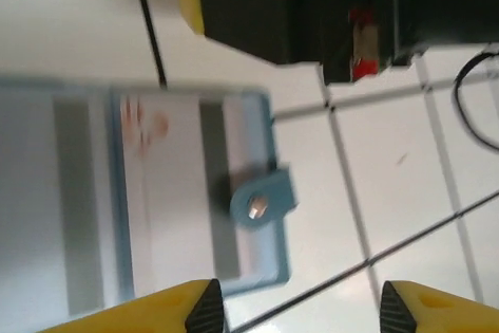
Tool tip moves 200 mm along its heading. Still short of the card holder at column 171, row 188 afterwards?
No
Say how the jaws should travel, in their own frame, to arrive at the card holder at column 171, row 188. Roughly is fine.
Left by 58 mm, down by 29 mm and forward by 92 mm
